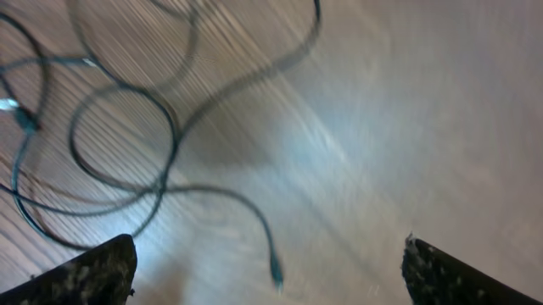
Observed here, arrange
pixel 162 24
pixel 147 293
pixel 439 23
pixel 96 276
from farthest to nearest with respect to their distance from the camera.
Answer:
pixel 147 293 → pixel 439 23 → pixel 162 24 → pixel 96 276

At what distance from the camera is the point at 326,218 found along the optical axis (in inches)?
13.45

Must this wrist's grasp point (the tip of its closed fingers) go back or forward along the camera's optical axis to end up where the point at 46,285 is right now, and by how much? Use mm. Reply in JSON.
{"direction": "back", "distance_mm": 35}

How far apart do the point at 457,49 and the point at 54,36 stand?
450mm

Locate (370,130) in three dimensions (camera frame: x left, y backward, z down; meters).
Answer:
(-0.117, -0.329, -0.026)

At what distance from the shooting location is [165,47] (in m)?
0.297

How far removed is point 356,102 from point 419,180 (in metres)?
0.128

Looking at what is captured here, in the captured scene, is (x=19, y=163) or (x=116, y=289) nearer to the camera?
(x=116, y=289)

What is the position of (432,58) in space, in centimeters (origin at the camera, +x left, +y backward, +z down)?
(-18.9, -32.3, -11.1)

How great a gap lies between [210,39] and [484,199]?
0.395m

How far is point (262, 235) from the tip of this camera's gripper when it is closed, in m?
0.252

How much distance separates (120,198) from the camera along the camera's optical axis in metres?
0.318

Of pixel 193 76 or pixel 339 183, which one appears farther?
pixel 339 183

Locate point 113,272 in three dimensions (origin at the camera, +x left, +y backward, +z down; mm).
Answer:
(48, -82, 36)

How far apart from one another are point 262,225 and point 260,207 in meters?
0.023

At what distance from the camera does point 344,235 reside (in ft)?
1.138

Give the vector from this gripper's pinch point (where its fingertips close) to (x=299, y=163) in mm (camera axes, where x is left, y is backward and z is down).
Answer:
(-33, -233, -22)

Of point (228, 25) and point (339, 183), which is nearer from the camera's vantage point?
point (228, 25)

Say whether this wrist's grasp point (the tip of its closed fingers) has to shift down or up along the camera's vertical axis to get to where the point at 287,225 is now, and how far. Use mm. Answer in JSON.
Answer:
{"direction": "down", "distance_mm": 56}

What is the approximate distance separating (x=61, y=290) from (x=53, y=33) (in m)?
0.328

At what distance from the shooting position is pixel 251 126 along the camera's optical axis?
31.8cm

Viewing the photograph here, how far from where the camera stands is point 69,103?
0.298 meters

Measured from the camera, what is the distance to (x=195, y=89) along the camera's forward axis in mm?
307

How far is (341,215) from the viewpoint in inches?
13.49

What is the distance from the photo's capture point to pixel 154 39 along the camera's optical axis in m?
0.295

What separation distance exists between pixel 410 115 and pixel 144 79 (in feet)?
1.015

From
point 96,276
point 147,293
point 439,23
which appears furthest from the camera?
point 147,293
